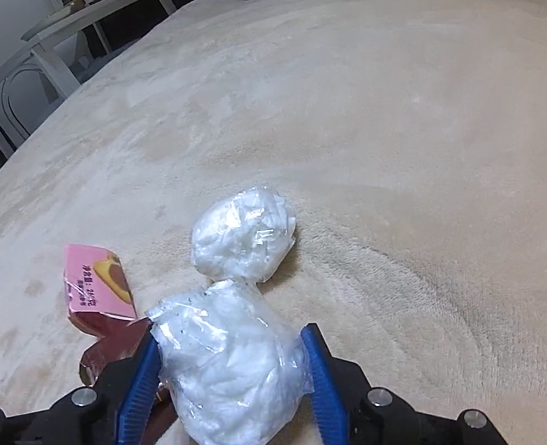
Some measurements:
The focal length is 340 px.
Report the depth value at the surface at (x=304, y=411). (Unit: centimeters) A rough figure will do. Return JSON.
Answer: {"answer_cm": 12}
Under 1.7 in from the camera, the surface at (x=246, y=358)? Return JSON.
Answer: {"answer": false}
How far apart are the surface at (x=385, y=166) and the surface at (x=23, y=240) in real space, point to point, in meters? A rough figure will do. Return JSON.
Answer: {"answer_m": 0.34}
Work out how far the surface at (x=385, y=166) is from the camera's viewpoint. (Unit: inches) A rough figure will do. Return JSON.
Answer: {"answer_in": 8}
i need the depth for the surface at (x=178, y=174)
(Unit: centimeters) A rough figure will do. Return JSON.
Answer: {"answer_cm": 26}
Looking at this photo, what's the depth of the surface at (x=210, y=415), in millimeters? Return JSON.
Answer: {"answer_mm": 97}
